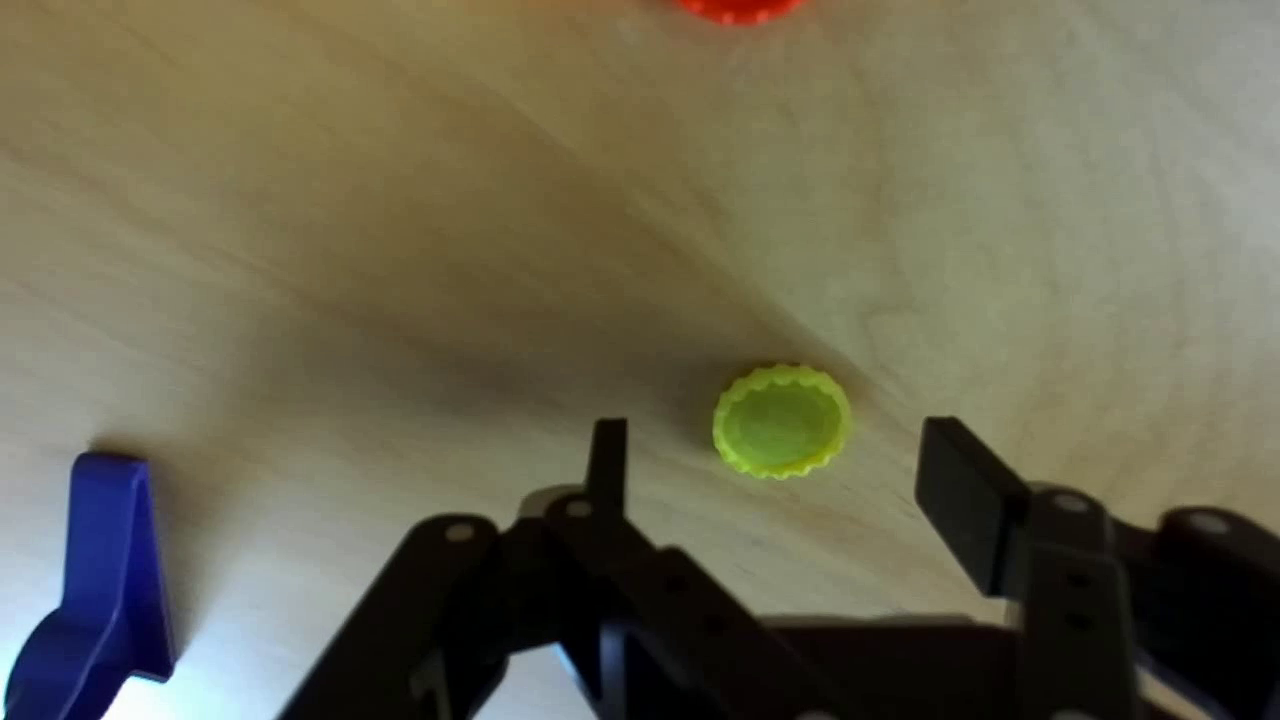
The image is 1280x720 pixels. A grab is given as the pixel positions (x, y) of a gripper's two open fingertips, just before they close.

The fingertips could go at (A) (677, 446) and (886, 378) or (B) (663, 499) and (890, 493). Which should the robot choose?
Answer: A

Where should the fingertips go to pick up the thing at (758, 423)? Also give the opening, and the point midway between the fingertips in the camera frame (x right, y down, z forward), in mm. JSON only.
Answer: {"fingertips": [[667, 439], [895, 393]], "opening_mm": 54, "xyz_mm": [32, 12, 173]}

